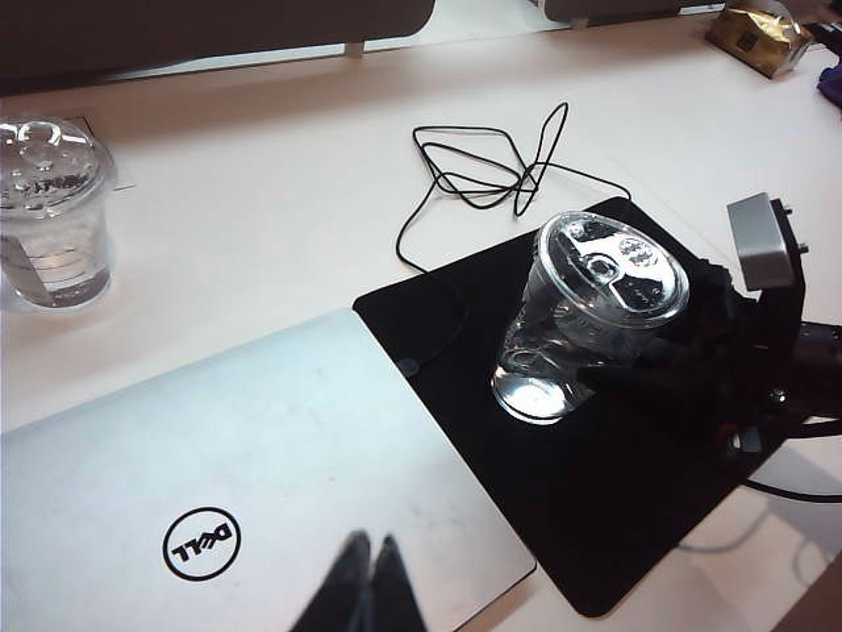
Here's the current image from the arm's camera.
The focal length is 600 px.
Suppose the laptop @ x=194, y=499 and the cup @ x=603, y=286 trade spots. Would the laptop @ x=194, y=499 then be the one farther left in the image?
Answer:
No
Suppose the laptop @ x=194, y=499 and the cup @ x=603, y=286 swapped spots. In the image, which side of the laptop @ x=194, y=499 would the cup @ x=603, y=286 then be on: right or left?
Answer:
Left
